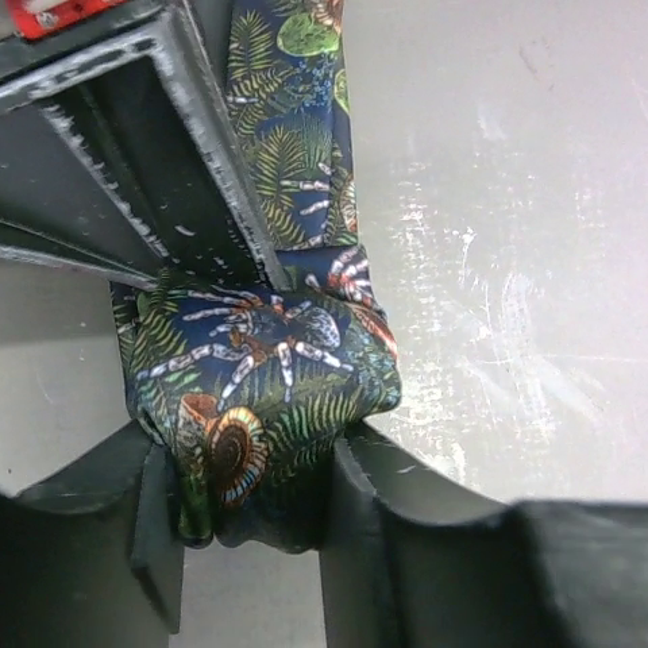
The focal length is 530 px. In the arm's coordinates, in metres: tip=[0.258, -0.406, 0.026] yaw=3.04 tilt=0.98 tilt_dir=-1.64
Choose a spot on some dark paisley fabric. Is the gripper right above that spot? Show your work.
Dark paisley fabric: pixel (247, 377)
Going straight down, the gripper lands at: (253, 392)
Gap right in the picture: about 0.002 m
Gap up in the picture: about 0.004 m
Picture right, in the arm's axes = (cos(yaw), sin(yaw)) = (cos(3.04), sin(3.04)) = (-0.995, 0.101)
Picture up, in the arm's axes = (-sin(yaw), cos(yaw)) = (-0.101, -0.995)
Move = gap right * picture right + gap up * picture up = 0.002 * (-0.995, 0.101) + 0.004 * (-0.101, -0.995) = (-0.002, -0.004) m
Goal = tip + move = (0.258, -0.406) + (-0.002, -0.004) = (0.256, -0.410) m
Length of the move = sqrt((-0.002)^2 + (-0.004)^2) = 0.004 m
Lined up (within 0.02 m)? 0.004 < 0.02, so yes
